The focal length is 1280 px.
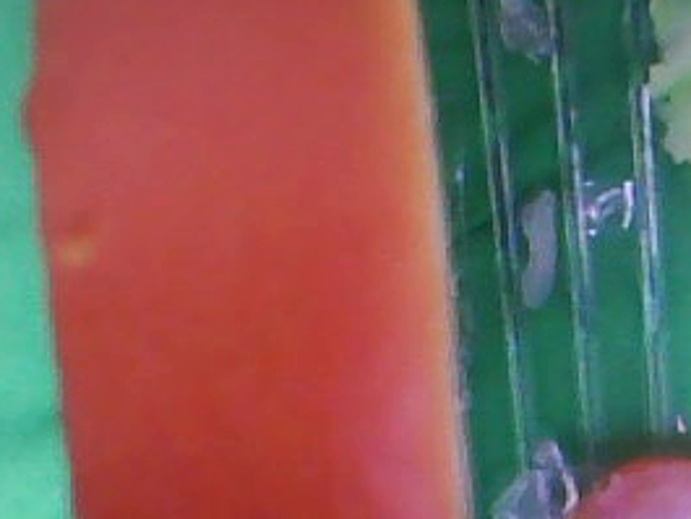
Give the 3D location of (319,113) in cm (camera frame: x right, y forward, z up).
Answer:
(-0.1, 6.0, 0.7)

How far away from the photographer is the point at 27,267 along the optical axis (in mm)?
203

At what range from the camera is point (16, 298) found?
0.205 m

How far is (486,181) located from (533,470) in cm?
5.3

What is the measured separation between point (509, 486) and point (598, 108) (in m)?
0.067

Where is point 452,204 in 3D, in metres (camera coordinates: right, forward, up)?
(0.017, 0.202, 0.009)

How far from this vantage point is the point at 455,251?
205 mm

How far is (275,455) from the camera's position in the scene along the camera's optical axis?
6.0 centimetres

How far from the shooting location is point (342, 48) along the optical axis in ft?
0.198

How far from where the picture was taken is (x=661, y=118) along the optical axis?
198mm

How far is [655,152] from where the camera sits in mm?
201

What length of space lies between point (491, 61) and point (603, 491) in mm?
76

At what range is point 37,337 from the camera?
207 millimetres

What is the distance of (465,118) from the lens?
0.197 meters

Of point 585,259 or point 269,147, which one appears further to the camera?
point 585,259

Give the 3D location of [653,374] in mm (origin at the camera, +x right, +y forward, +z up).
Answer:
(51, 215, -19)

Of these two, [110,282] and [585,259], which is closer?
[110,282]
